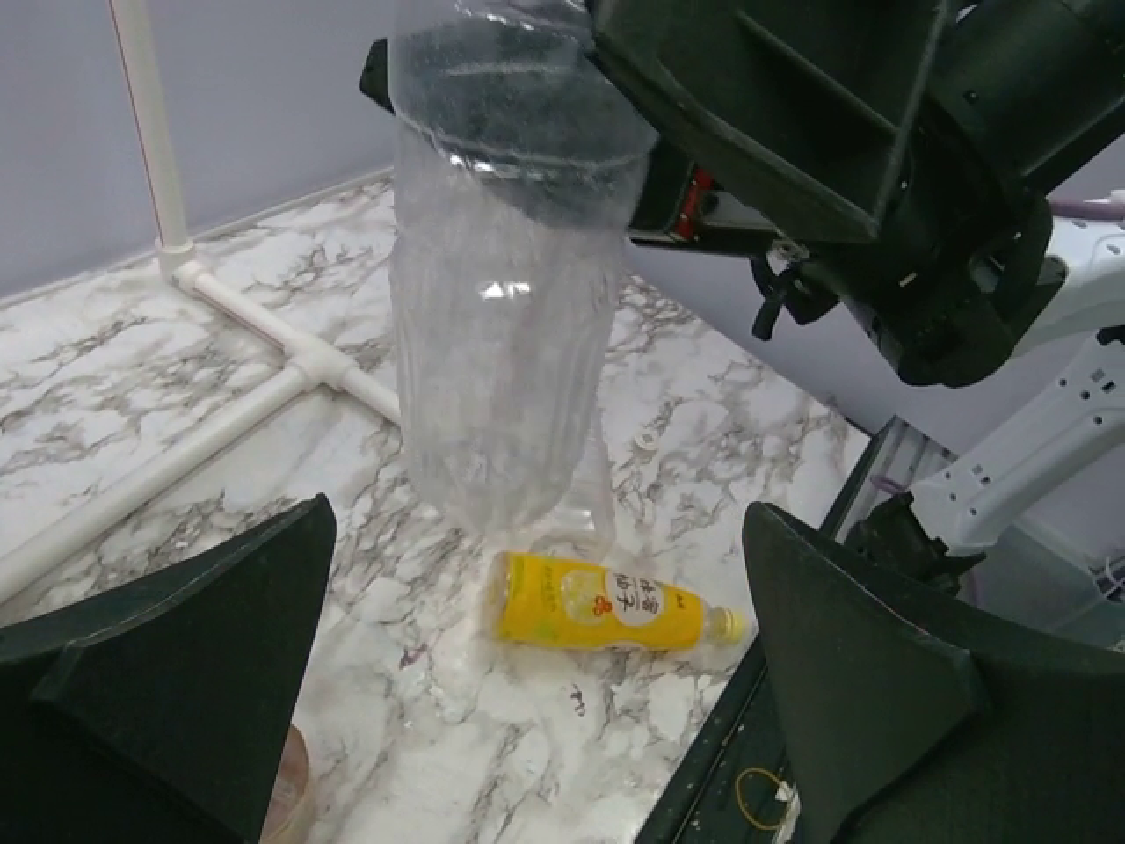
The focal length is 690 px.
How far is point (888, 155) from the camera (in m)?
0.150
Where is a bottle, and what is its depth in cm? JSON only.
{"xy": [521, 159], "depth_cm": 13.6}
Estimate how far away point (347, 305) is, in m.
0.747
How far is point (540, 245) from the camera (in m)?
0.151
